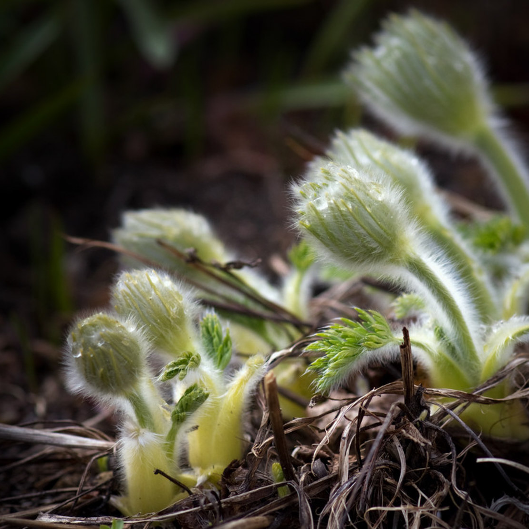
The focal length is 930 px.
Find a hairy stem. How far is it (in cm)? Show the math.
Pixel: (449, 316)
Edge pixels: (415, 255), (476, 378)
Size in pixels = √((476 − 415)² + (378 − 255)²) = 137 px
True size ≈ 2.5 cm
Distance = focal length × true size ÷ size in pixels = 930 × 2.5 ÷ 137 = 17.0 cm
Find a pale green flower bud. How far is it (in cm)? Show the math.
Pixel: (421, 78)
Edge pixels: (367, 47), (484, 121)
Size in pixels = √((484 − 367)² + (121 − 47)²) = 138 px
True size ≈ 3.1 cm
Distance = focal length × true size ÷ size in pixels = 930 × 3.1 ÷ 138 = 20.9 cm
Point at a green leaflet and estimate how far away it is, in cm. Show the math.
Pixel: (348, 347)
Edge pixels: (316, 379), (385, 318)
Size in pixels = √((385 − 316)² + (379 − 318)²) = 92 px
True size ≈ 1.6 cm
Distance = focal length × true size ÷ size in pixels = 930 × 1.6 ÷ 92 = 16.2 cm
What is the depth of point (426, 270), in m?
0.165
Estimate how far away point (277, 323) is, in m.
0.192
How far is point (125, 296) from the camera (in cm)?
16.6
